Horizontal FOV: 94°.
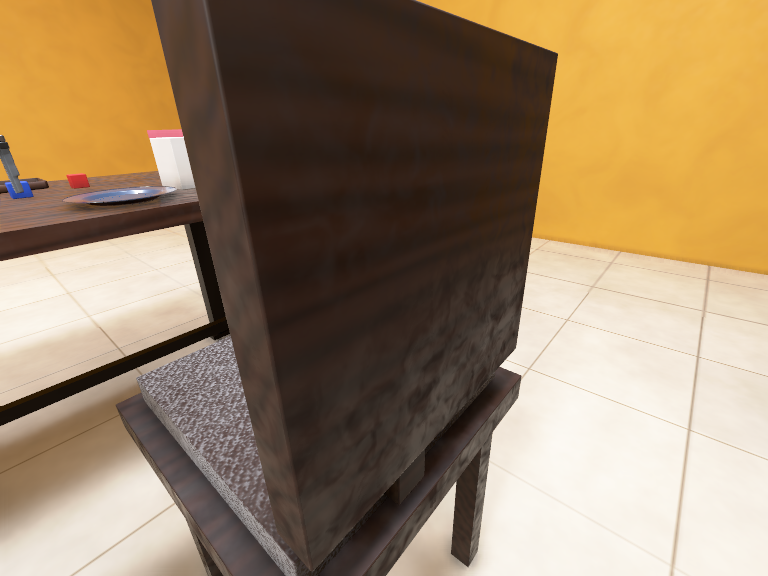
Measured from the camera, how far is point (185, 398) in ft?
1.699

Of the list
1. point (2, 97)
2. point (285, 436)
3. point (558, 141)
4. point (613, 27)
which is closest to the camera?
point (285, 436)

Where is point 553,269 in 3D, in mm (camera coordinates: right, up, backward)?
(1118, 122, -2370)

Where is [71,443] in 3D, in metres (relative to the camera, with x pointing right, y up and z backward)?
(-0.994, -0.494, -1.142)

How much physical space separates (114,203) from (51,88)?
450.4cm

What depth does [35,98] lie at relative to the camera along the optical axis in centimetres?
364.0

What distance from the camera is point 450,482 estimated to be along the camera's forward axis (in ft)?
1.564

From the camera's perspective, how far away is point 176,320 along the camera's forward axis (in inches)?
73.82

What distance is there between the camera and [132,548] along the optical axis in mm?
847

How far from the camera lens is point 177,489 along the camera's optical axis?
44.1 centimetres

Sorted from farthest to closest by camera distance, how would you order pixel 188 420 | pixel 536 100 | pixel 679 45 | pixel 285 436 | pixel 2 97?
pixel 2 97 > pixel 679 45 > pixel 188 420 > pixel 536 100 > pixel 285 436

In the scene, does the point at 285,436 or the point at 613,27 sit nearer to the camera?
the point at 285,436

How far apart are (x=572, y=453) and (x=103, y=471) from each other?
136.8 cm

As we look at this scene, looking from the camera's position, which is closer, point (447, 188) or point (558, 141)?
point (447, 188)

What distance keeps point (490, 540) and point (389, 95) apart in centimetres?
97.1

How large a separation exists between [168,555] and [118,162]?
15.878ft

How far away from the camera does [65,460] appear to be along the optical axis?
1.083 meters

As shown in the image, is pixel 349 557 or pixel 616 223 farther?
pixel 616 223

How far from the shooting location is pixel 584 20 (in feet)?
7.730

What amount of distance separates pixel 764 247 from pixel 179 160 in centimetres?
306.9

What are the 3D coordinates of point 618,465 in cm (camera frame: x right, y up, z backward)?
(66.0, -50.0, -101.2)

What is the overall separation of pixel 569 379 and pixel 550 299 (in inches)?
27.95

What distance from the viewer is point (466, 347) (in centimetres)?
41.8
